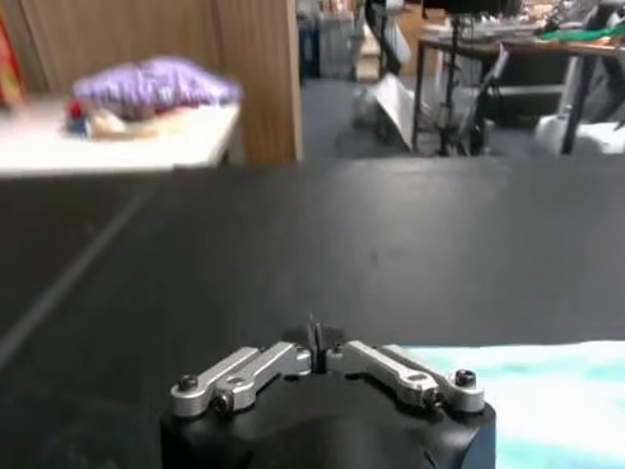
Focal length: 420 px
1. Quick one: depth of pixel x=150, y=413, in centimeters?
20.6
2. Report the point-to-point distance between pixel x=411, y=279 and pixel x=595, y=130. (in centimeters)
267.3
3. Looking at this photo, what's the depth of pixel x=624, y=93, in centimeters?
247.2
